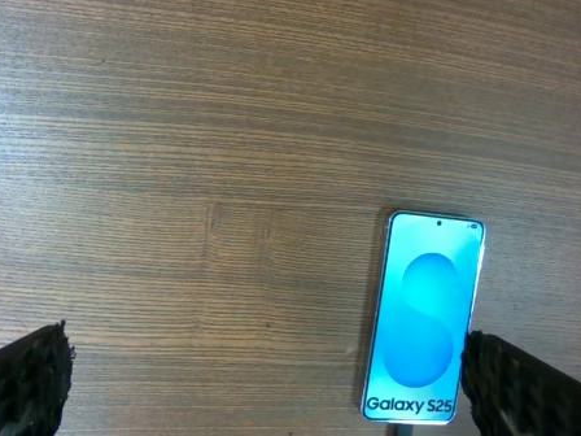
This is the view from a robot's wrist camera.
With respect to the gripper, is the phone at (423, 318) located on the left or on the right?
right
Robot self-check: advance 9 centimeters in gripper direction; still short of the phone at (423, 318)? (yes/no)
yes
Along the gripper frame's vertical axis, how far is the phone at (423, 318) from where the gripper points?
12.5 centimeters down
